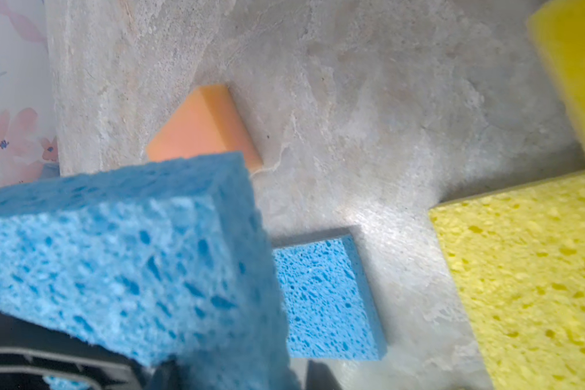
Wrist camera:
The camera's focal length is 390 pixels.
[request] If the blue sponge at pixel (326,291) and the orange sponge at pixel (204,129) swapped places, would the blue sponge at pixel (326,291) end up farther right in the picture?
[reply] no
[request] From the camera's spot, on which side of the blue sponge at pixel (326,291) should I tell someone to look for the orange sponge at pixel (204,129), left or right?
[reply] left
